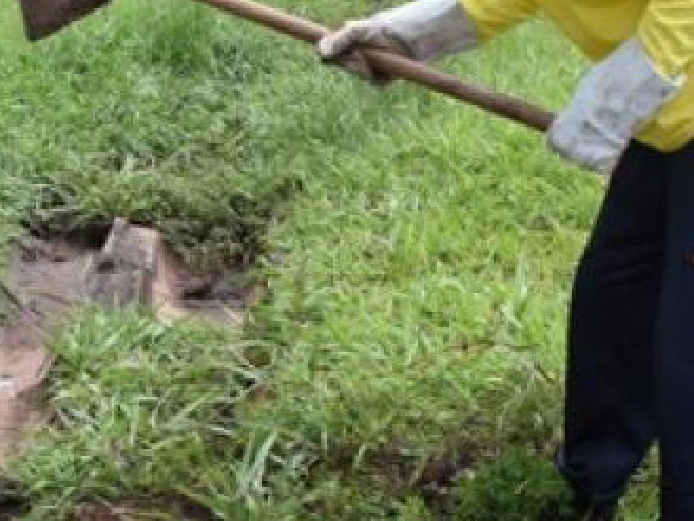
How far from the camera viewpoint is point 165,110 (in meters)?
8.04

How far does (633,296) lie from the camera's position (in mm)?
3878

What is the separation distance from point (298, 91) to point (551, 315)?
342 centimetres

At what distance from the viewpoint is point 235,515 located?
417cm

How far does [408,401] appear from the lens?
15.0 feet

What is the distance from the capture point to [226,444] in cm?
464

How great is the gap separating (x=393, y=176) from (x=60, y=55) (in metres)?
2.77

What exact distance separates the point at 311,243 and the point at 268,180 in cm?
97

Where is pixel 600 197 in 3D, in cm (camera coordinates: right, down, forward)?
(83, -21, 636)

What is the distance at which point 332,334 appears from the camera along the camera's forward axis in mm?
5081

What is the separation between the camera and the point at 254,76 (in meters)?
8.75

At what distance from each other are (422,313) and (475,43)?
4.14 ft

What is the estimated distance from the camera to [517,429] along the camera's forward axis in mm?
4403

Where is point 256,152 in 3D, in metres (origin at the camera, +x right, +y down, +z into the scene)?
(-0.37, -0.43, 7.47)

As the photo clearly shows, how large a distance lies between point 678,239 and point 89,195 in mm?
3679

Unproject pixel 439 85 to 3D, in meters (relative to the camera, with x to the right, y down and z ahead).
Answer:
(0.18, -0.35, 3.80)

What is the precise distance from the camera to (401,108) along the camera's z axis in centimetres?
795
